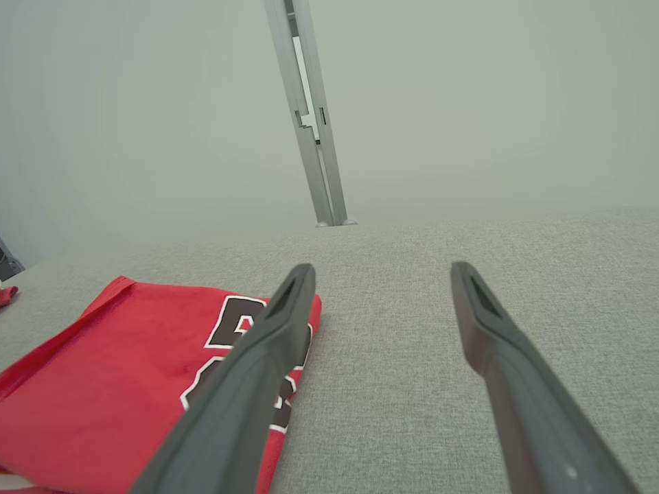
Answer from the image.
The camera's distance to point 450,392 comes out to 22.0 cm.
When point 220,204 and point 616,374 are compared by camera distance, the farther is point 220,204.
Seen from the camera, point 545,206 lies at a depth of 71.6 cm.
Point 503,166 has a depth from the camera of 69.9 cm.
Measured in 3D, the distance from point 515,156 to point 450,392 is 63.3 cm.
From the lens, point 515,156 is about 68.4 cm away.
From point 545,206 to point 616,374 it is 61.8 cm.
